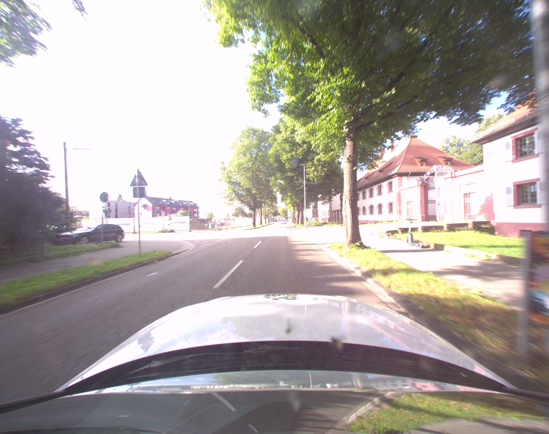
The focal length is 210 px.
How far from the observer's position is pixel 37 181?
780 cm

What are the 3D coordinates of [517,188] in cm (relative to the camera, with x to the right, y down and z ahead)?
(1564, -172, 1340)

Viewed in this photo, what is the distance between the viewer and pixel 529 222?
12.7m

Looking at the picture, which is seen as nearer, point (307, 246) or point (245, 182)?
point (307, 246)

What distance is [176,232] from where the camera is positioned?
25539 millimetres

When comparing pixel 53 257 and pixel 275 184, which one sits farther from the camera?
pixel 275 184

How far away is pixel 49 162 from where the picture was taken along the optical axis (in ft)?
36.2

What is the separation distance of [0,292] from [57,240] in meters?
10.4

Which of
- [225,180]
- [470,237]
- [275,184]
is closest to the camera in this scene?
[470,237]

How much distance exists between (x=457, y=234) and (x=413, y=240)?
608cm

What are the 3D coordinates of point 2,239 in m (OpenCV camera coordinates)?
(-10.94, 0.92, 8.14)

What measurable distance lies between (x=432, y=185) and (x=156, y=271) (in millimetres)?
31836

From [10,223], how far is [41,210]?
2.70 metres

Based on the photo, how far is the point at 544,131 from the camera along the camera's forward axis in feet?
6.61

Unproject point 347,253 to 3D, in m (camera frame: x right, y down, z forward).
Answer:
(2.42, 1.30, 7.24)

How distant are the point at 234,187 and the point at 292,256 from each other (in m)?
29.5

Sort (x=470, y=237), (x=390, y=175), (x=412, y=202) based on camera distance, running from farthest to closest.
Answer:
(x=390, y=175), (x=412, y=202), (x=470, y=237)

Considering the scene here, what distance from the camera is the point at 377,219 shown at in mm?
33614

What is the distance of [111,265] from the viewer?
6.63m

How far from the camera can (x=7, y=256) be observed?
27.5ft

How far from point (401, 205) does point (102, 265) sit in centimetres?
2993

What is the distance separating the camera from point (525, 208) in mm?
12917
